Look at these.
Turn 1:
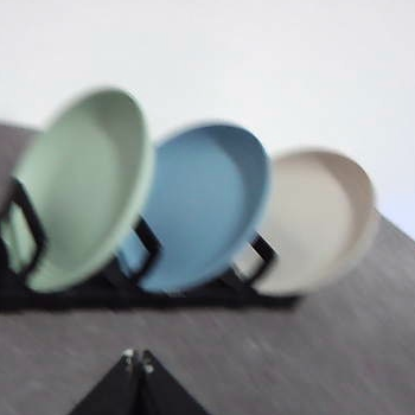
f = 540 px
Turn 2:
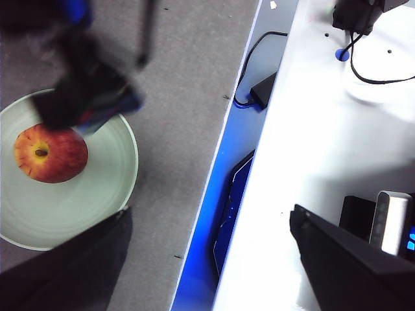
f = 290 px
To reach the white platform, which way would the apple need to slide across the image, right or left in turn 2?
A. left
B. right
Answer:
B
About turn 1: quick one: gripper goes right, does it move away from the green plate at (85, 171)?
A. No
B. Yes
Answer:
B
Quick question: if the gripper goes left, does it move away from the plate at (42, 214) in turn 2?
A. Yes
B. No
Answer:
B
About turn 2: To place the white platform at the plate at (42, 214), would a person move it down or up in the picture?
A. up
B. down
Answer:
B
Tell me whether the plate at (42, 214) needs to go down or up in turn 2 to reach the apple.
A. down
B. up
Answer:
B
